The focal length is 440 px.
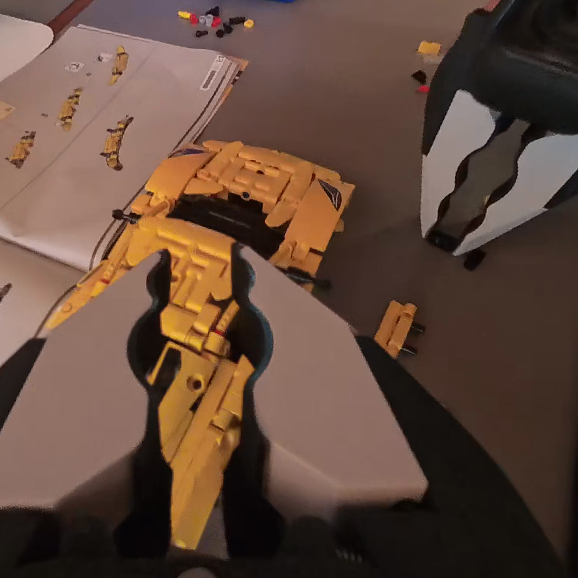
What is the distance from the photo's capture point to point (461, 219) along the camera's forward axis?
33.3 cm

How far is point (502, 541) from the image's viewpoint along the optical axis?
0.066m

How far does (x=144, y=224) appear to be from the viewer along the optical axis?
8.76 inches

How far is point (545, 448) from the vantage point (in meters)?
0.259

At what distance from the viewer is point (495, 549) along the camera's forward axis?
64 mm

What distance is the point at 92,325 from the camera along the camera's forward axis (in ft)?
0.298

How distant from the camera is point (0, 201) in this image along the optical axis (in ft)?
0.915

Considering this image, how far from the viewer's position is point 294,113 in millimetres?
377
